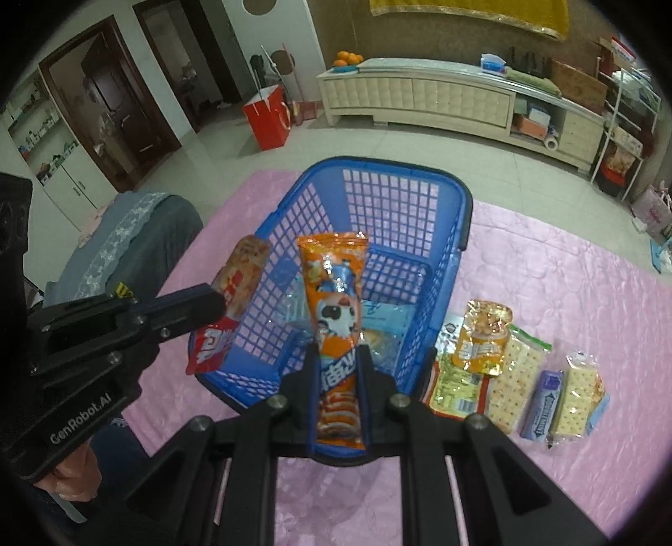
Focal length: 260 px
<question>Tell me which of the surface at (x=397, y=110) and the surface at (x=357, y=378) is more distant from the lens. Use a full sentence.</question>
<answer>From the camera's viewpoint, the farther of the surface at (x=397, y=110) and the surface at (x=357, y=378) is the surface at (x=397, y=110).</answer>
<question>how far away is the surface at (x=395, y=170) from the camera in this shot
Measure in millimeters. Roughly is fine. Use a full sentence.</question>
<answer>The picture puts the surface at (x=395, y=170) at a depth of 243 millimeters.</answer>
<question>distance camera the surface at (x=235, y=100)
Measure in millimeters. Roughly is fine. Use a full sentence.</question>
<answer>The camera sees the surface at (x=235, y=100) at a depth of 2530 millimeters.</answer>
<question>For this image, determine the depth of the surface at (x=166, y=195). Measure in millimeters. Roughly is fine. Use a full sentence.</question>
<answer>The z-distance from the camera to the surface at (x=166, y=195) is 646 millimeters.</answer>
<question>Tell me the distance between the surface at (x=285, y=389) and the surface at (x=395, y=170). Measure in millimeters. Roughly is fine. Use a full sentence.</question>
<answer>Going straight from the surface at (x=285, y=389) to the surface at (x=395, y=170) covers 235 millimeters.</answer>
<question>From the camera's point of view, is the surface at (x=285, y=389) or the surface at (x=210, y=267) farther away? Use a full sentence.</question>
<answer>For the surface at (x=210, y=267) versus the surface at (x=285, y=389), the deeper object is the surface at (x=210, y=267).</answer>
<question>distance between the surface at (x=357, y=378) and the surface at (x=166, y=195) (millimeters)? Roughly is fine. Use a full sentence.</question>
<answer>In the real scene, the surface at (x=357, y=378) and the surface at (x=166, y=195) are separated by 836 millimeters, point to point.</answer>
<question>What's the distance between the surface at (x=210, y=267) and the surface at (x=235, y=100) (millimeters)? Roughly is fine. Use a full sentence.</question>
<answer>In the real scene, the surface at (x=210, y=267) and the surface at (x=235, y=100) are separated by 3391 millimeters, point to point.</answer>
